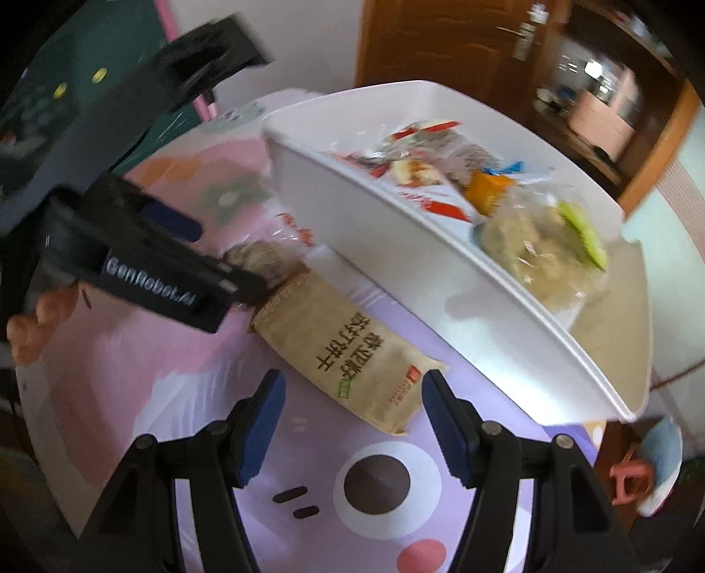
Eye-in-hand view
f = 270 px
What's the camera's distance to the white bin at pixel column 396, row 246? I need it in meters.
0.141 m
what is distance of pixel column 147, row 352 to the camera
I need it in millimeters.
153 mm
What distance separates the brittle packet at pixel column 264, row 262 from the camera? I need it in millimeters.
169 mm
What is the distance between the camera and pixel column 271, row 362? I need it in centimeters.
16.1 cm
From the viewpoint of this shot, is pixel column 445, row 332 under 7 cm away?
No
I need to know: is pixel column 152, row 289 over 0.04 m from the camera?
Yes
